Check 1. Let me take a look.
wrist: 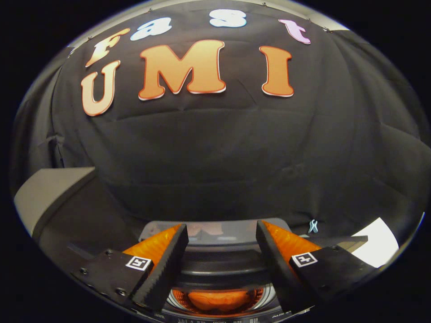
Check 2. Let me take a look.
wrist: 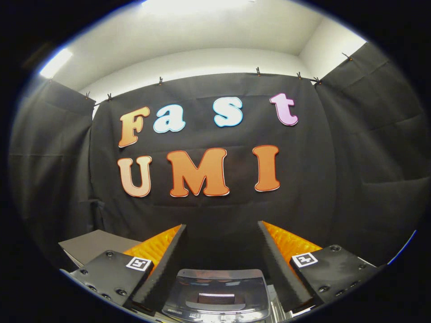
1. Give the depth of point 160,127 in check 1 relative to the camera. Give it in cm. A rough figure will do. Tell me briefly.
I'd estimate 60 centimetres.
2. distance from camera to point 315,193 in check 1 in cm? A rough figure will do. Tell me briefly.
Approximately 79 centimetres.
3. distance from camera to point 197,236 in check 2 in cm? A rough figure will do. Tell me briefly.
85 centimetres, roughly.
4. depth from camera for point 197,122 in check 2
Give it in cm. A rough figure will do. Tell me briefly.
About 94 centimetres from the camera.
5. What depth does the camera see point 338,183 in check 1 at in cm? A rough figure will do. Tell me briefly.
I'd say 76 centimetres.
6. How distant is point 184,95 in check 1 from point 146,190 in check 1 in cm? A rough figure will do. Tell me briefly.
Looks like 59 centimetres.
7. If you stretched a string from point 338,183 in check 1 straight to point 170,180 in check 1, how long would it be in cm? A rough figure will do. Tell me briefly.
Around 114 centimetres.
